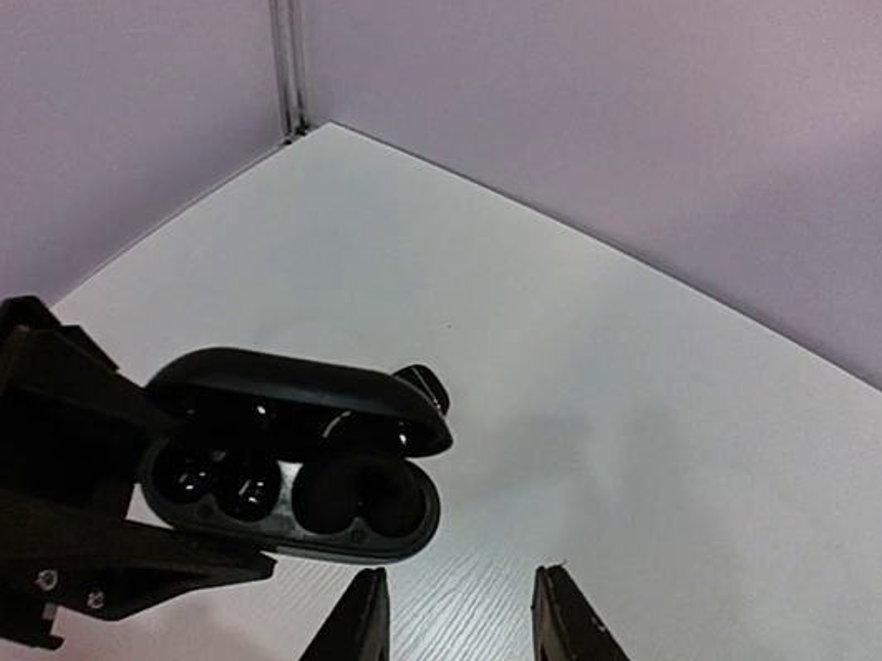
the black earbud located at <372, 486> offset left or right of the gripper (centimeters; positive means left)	+1.7
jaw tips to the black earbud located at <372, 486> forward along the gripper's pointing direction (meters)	0.021
